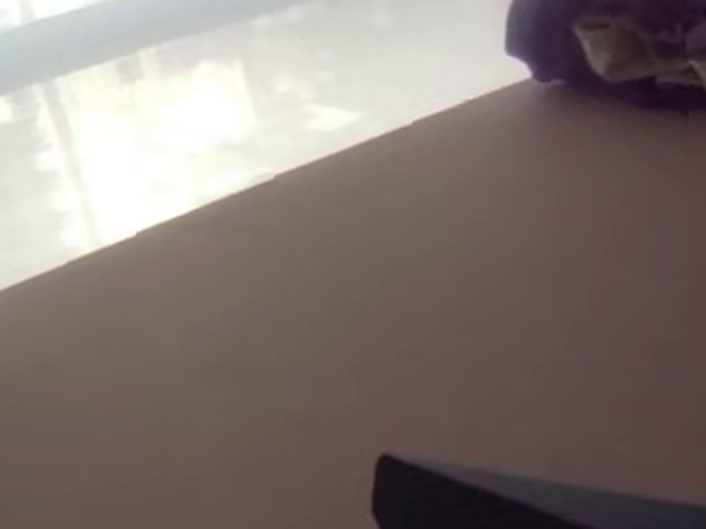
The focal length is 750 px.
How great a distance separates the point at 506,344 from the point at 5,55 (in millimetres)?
513

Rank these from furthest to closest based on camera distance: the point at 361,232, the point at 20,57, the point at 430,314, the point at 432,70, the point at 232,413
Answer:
the point at 432,70, the point at 20,57, the point at 361,232, the point at 430,314, the point at 232,413

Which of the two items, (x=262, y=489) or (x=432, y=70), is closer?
(x=262, y=489)

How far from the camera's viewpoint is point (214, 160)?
0.76m

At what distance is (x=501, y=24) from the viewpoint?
1.00 m

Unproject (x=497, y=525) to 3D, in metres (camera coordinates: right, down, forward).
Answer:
(0.018, 0.029, 0.081)

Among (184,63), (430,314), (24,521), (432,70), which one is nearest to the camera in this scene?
(24,521)

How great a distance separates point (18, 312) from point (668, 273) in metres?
0.42

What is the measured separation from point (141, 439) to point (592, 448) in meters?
0.20

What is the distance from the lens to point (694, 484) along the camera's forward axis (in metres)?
0.25

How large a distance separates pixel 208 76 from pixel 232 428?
49.9 centimetres

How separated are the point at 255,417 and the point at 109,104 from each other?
0.45 meters

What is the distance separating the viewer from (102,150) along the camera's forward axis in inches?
26.95

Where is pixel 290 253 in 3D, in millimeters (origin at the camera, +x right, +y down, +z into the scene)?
(-41, -7, 494)

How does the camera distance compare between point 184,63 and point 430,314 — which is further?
point 184,63

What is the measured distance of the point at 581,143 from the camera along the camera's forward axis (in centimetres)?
60.6

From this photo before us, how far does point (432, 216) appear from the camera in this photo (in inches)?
20.30

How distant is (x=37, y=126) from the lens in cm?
63.9

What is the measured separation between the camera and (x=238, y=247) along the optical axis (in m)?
0.52

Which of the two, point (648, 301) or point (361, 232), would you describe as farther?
point (361, 232)

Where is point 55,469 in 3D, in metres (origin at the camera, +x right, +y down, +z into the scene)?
(-0.132, 0.094, 0.309)

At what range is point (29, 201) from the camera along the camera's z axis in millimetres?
650

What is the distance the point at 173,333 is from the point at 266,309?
5.5cm
